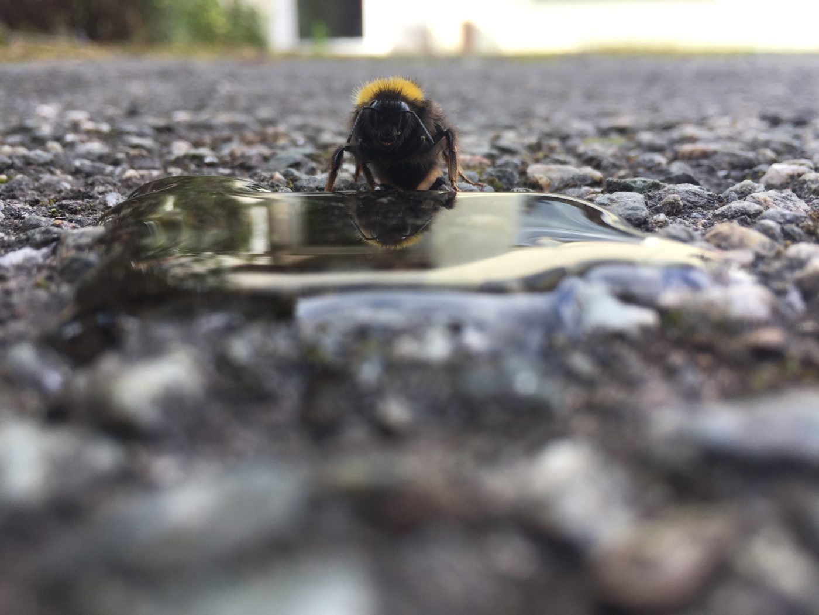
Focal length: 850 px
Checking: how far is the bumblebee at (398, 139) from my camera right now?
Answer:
That's 9 centimeters.
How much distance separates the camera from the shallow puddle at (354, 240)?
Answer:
Around 7 centimeters.
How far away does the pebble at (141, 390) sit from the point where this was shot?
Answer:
Maybe 6 centimeters.
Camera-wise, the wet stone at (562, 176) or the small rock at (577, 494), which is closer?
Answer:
The small rock, by the look of it.
